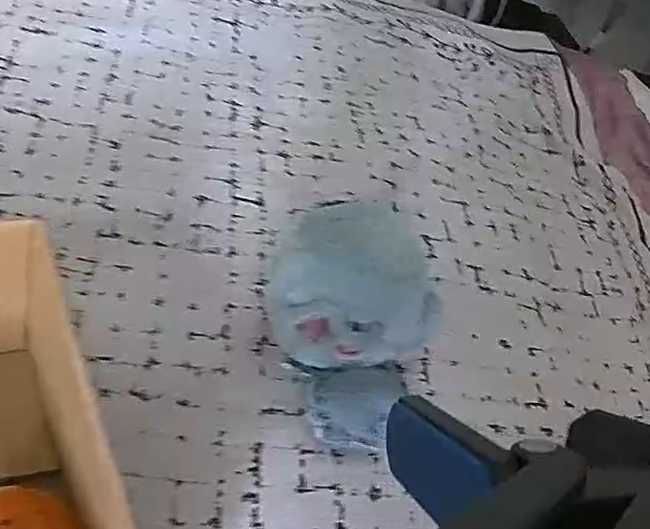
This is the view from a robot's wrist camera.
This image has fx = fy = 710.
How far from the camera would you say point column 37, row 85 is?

approx. 0.491 metres

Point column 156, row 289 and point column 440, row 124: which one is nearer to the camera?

point column 156, row 289

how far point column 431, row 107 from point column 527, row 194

approx. 0.119 metres

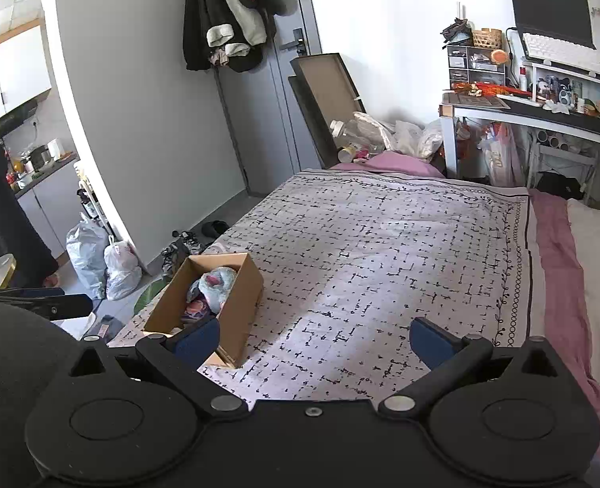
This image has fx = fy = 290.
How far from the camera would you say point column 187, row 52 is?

approx. 1.295 metres

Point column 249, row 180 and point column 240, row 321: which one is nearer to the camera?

point column 240, row 321

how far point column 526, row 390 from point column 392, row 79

approx. 1.385 metres

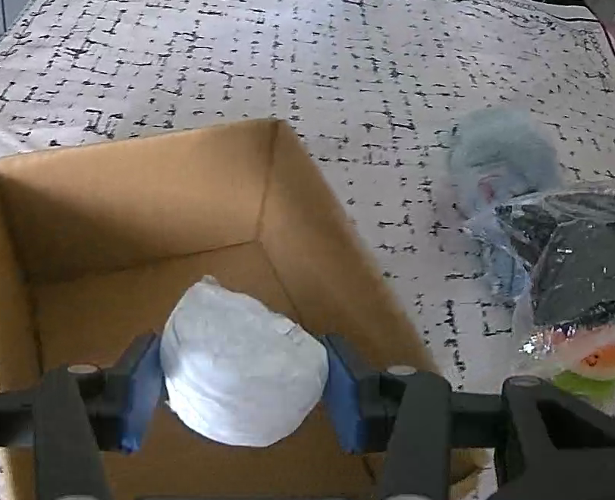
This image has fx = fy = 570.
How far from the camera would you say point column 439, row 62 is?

approx. 0.562 metres

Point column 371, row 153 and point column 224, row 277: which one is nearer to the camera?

point column 224, row 277

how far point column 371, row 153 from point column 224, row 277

approx. 0.177 metres

